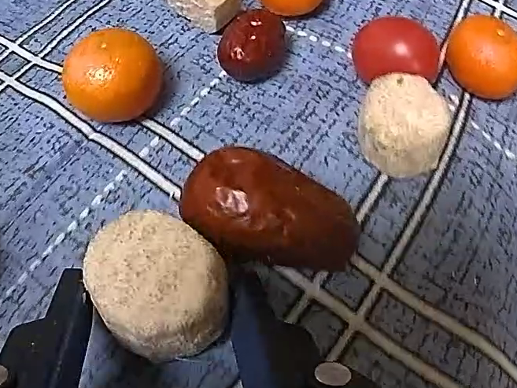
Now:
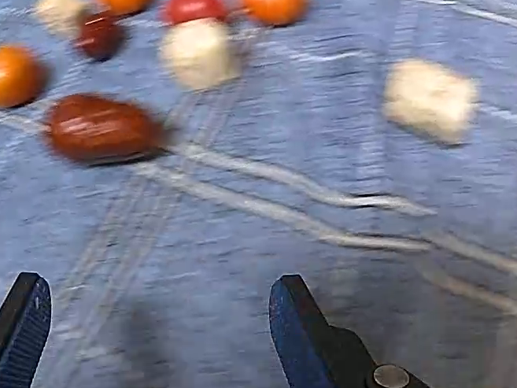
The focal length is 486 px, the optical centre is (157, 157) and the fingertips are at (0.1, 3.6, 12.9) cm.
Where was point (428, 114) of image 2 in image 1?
out of view
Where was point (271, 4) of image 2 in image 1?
[495, 76]
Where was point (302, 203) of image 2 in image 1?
out of view
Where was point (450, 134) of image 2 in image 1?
out of view
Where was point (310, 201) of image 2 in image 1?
out of view
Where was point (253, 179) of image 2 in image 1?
[443, 341]
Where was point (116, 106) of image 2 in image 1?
[301, 187]
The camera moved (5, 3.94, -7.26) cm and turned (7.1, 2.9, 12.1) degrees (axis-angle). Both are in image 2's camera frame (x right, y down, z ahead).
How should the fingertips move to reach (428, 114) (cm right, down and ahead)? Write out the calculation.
Same point in image 1: out of view, so can't triangulate
Depth by eye ≈ 16.0 cm
Right of the camera ≈ 10.1 cm
Down from the camera ≈ -1.6 cm
Offset = (right, down, depth) - fingertips = (10.1, -1.6, 16.0) - (0.1, 3.6, 12.9) = (10.0, -5.2, 3.1) cm
Is that point where the fingertips would close? no
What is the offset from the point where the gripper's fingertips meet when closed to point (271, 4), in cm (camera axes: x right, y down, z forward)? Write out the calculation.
Same point in image 1: (495, 76)
Lens distortion: too large to triangulate
Depth by eye ≈ 22.5 cm
Right of the camera ≈ 5.6 cm
Down from the camera ≈ -7.5 cm
Offset = (right, down, depth) - fingertips = (5.6, -7.5, 22.5) - (0.1, 3.6, 12.9) = (5.5, -11.1, 9.6) cm
Is that point where the fingertips would close? no
